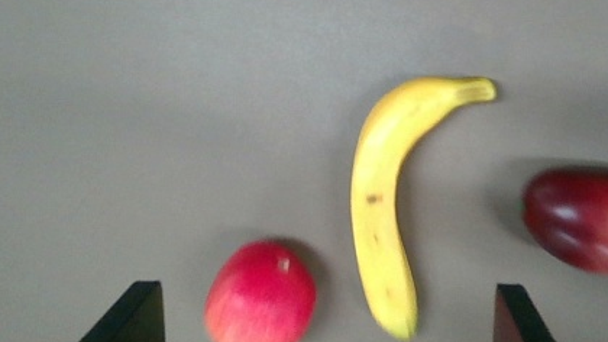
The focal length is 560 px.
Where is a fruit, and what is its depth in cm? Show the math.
Pixel: (261, 300)
Opposite edges: (221, 266), (296, 341)
Span in the image = sqrt((296 - 221)^2 + (341 - 266)^2) = 106 px
Actual span ≈ 7.2 cm
Distance from the camera = focal length * actual span / span in the image = 560 * 7.2 / 106 = 38.0 cm
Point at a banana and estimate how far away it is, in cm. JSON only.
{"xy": [408, 112], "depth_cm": 37.1}
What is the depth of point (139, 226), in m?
0.453
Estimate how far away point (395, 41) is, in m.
0.402
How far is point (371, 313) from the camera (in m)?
0.418
